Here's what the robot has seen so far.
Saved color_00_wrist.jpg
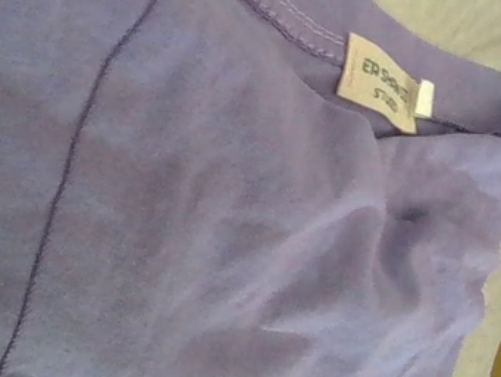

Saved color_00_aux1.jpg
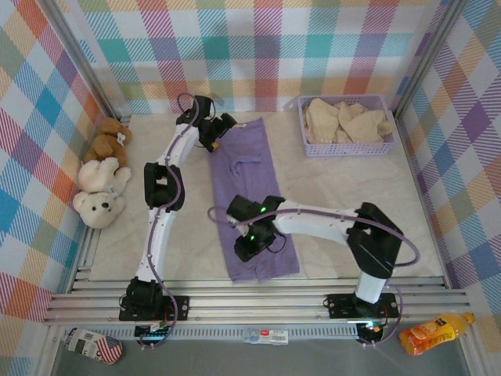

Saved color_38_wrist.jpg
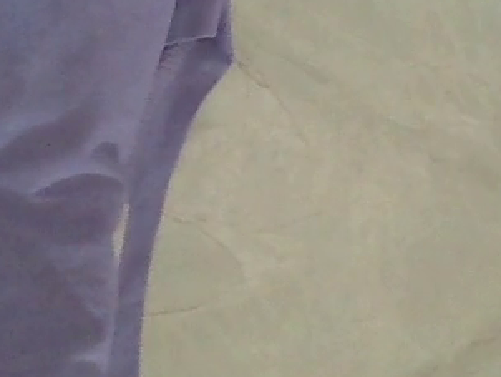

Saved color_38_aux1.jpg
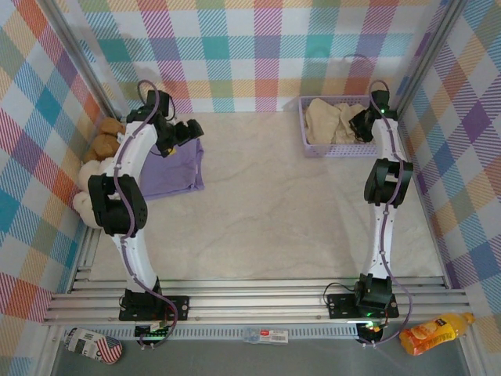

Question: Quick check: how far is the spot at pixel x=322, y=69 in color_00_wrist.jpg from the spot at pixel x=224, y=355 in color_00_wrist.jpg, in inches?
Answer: 3

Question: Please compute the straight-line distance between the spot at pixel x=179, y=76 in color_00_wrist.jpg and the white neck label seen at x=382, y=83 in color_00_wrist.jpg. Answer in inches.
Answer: 3

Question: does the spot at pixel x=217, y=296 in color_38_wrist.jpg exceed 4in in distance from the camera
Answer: Yes

